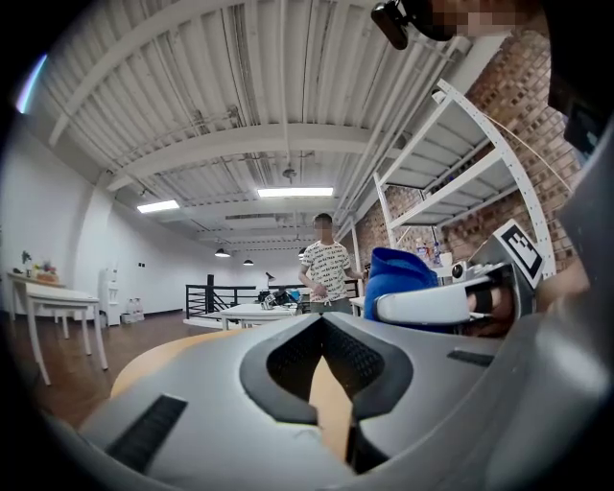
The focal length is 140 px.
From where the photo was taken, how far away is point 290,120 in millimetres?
1480

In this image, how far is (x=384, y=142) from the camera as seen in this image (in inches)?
59.33

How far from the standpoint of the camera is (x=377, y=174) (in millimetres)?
1248

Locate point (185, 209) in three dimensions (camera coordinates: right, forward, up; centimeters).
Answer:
(-312.9, 277.9, 79.8)

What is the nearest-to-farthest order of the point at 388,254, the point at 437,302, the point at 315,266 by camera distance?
the point at 437,302 < the point at 388,254 < the point at 315,266

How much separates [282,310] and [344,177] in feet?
8.045

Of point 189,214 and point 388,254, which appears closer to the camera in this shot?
point 388,254

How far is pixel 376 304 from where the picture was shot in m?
0.104

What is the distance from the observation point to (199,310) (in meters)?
2.639

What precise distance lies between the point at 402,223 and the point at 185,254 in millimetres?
5011

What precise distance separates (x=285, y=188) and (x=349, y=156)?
1147mm

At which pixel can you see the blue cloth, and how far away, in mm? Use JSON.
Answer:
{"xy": [398, 272], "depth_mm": 118}

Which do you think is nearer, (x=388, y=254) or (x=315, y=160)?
(x=388, y=254)

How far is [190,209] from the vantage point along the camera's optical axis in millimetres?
2810

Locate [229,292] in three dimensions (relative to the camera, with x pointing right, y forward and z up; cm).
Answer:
(-248.6, 374.9, -147.9)

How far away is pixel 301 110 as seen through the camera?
1364 millimetres

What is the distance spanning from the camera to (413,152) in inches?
31.83

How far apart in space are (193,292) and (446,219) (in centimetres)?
478.7
